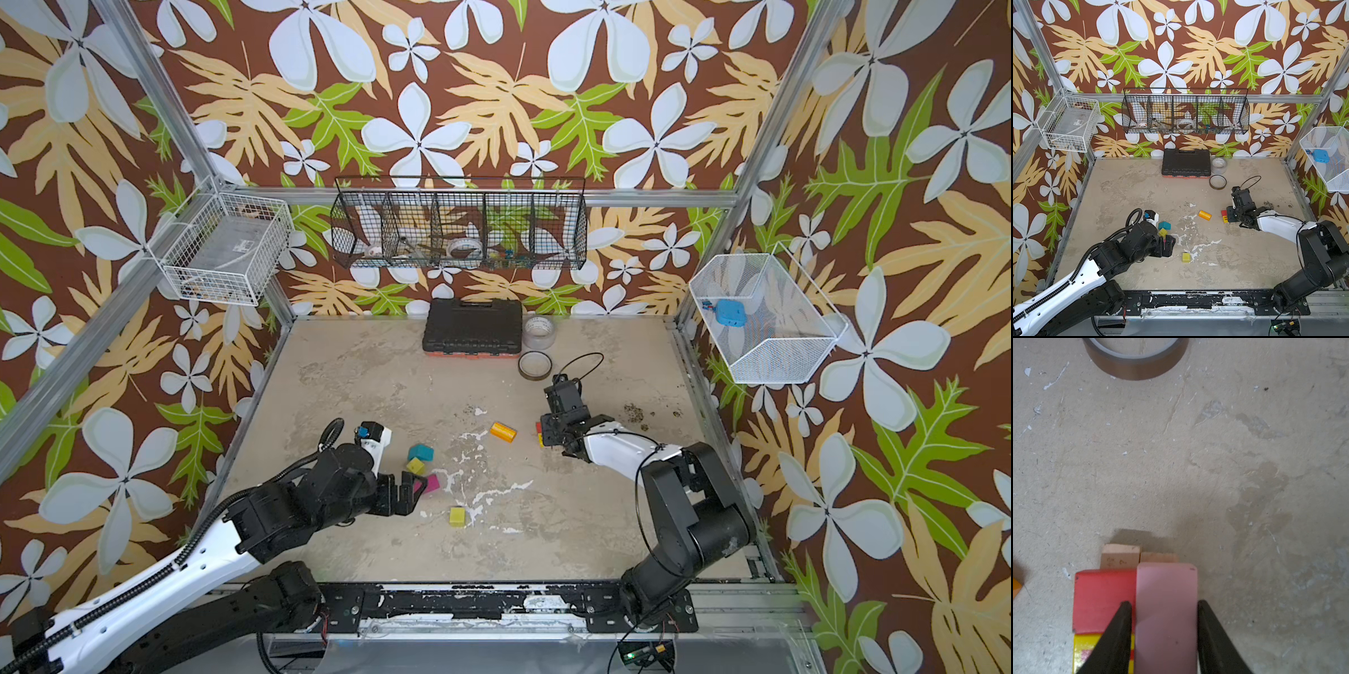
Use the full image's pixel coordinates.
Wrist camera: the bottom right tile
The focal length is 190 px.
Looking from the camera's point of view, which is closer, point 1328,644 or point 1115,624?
point 1115,624

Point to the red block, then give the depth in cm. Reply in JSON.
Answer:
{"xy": [1102, 600], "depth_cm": 10.0}

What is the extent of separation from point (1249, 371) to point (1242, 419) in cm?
4.3

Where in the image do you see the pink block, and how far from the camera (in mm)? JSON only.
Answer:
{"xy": [1166, 608], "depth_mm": 77}

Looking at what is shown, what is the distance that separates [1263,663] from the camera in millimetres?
133

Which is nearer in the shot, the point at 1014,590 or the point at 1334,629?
the point at 1014,590

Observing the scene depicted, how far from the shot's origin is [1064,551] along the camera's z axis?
0.420ft

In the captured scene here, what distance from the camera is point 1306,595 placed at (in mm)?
143

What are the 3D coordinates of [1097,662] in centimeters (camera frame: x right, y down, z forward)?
(-2.7, 4.8, 5.9)

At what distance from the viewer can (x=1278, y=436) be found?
16.1 centimetres

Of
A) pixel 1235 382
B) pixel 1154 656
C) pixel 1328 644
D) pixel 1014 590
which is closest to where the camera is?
pixel 1154 656

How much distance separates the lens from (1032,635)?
118 millimetres

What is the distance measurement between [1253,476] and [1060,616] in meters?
0.169

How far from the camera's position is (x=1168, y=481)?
145mm

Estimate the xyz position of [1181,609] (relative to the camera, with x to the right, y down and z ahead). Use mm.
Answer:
(0, 40, 78)

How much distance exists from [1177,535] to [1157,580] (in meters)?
0.062

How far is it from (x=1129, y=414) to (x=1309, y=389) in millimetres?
153

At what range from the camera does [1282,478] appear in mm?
155

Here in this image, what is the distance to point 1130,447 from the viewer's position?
5.71 inches
